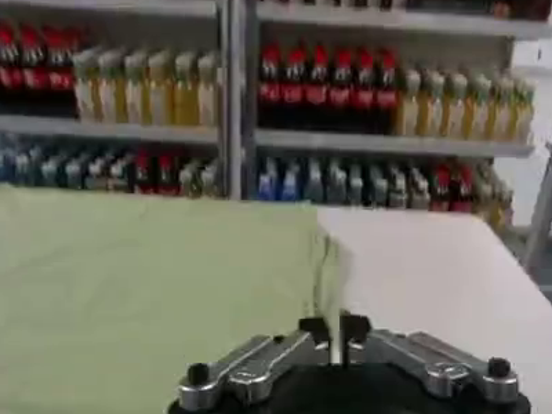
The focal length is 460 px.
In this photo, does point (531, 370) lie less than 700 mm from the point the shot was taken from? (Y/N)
Y
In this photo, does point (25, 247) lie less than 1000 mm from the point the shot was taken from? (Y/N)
Y
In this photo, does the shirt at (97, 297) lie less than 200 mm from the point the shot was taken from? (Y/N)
N
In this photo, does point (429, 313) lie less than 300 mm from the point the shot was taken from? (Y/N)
N
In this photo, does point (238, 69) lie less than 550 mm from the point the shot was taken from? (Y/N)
N
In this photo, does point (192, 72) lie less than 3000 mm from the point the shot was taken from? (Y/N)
Y
